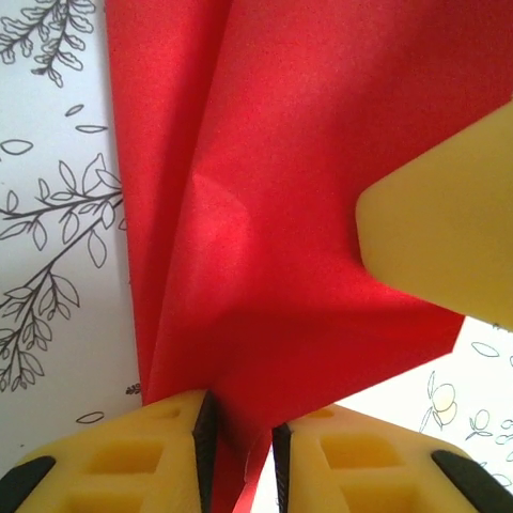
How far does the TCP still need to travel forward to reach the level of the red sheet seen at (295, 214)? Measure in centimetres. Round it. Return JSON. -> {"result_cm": 1}
